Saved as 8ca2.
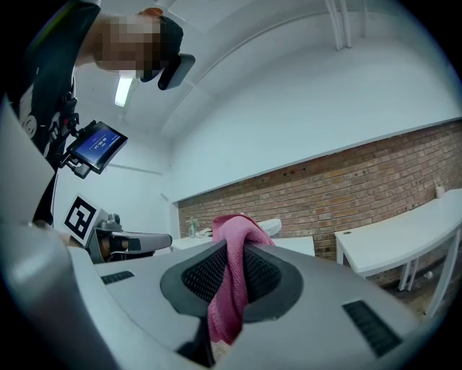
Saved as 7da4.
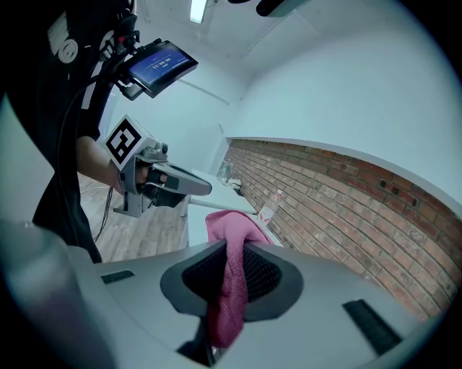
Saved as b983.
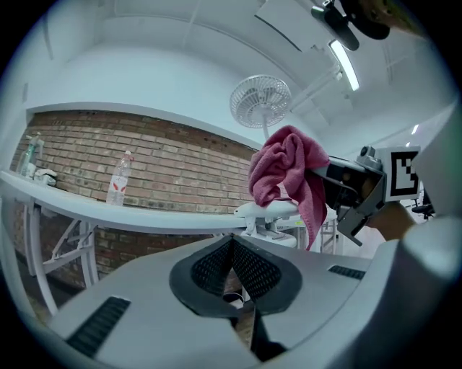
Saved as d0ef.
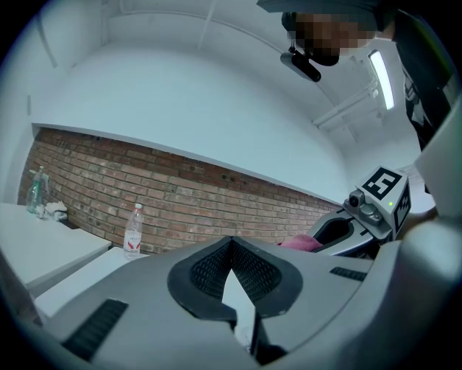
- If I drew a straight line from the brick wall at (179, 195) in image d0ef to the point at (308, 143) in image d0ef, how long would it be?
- 1.69 m.
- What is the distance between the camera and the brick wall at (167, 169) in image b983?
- 0.69 m.
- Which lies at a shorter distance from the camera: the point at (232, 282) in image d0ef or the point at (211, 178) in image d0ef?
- The point at (232, 282) in image d0ef.
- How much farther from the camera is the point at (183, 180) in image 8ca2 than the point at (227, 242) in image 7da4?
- 1.91 m.
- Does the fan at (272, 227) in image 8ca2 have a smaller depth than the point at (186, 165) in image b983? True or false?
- True.
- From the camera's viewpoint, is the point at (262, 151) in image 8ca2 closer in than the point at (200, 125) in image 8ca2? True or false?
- True.
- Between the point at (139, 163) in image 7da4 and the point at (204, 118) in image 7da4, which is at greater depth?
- The point at (204, 118) in image 7da4.
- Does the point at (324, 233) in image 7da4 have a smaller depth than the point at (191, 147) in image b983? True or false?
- True.
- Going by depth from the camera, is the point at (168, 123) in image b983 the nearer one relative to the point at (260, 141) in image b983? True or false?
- True.
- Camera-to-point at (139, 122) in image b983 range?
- 0.64 m.
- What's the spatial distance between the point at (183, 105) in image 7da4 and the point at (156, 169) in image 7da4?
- 2.40 m.
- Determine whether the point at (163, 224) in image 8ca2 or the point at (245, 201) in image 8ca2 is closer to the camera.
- The point at (245, 201) in image 8ca2.
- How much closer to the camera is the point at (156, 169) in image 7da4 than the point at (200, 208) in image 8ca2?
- 1.68 m.
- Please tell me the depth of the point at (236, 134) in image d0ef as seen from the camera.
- 0.83 m.
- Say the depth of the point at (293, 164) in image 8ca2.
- 0.92 m.
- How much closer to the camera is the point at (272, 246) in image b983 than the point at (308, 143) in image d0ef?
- 1.24 m.
